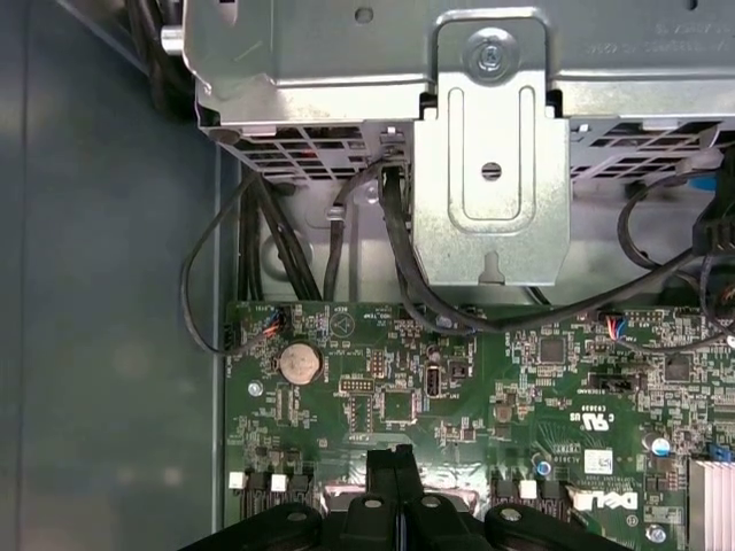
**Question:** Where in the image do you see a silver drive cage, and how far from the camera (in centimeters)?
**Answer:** column 490, row 171, 14.2 centimeters

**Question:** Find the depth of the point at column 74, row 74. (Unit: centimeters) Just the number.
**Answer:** 13.1

